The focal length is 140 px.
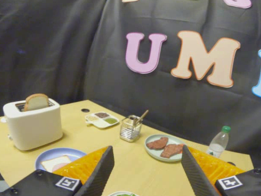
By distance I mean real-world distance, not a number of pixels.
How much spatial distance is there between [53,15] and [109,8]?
0.530m

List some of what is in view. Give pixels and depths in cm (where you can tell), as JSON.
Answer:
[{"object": "bread slice", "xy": [57, 163], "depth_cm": 36.3}, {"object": "plastic bottle", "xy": [219, 142], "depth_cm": 39.4}, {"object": "white toaster", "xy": [33, 127]}, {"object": "small divided dish", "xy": [102, 120], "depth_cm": 77.5}, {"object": "pale plate", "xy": [150, 152], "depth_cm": 52.4}, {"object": "wire holder", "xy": [130, 127]}]

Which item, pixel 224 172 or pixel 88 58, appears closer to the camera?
pixel 224 172

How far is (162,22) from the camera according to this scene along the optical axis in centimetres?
76.5

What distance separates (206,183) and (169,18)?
0.944 m

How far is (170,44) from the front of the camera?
75.7 cm

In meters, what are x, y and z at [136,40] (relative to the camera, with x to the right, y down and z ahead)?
(0.029, -0.446, 0.876)

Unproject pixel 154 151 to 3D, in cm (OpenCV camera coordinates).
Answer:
(9.6, 26.7, 56.4)

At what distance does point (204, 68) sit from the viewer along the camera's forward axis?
0.664 m

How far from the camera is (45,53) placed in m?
0.790

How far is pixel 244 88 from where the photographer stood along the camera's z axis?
547mm

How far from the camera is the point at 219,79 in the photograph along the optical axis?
0.623 meters

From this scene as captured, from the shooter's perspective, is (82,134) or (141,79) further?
(141,79)

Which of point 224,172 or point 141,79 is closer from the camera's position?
point 224,172

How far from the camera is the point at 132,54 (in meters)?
0.911

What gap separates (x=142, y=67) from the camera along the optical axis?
88.2 cm

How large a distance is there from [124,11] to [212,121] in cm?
111.7

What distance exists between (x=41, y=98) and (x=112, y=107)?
689mm
